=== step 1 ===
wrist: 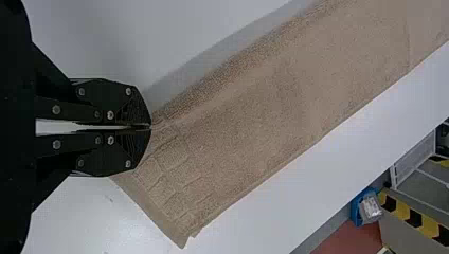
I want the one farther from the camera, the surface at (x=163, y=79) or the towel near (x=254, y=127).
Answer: towel near (x=254, y=127)
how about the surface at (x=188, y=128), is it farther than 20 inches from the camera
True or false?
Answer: false
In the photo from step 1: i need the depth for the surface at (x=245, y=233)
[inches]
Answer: 12.9
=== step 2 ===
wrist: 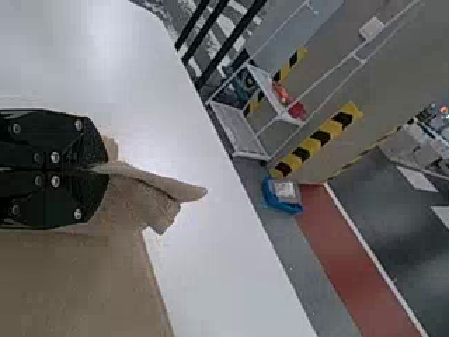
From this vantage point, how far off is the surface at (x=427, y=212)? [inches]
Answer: 206.0
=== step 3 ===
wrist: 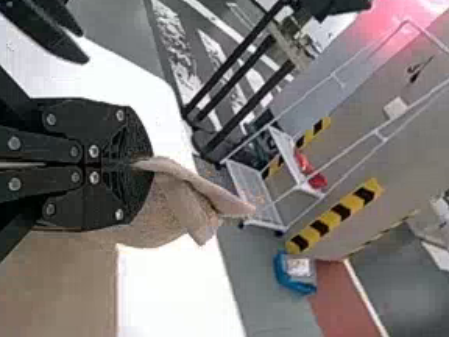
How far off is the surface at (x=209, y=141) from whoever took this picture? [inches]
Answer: 100.7
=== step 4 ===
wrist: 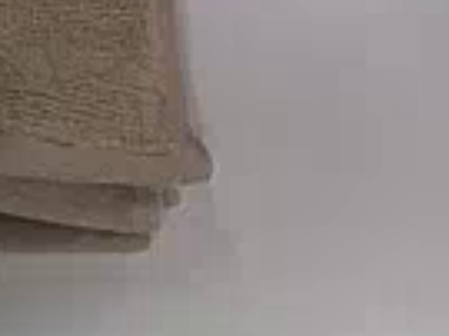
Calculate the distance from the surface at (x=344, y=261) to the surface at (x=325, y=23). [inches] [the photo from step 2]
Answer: 71.0
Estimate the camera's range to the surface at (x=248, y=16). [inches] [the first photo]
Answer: 9.3
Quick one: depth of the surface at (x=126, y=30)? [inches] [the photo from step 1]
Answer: 7.8
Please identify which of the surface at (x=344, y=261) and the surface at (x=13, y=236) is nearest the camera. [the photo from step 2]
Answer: surface at (x=13, y=236)
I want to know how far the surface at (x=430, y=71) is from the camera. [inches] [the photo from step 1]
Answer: 15.8
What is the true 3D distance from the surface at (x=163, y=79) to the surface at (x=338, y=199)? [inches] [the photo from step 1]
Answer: 13.8
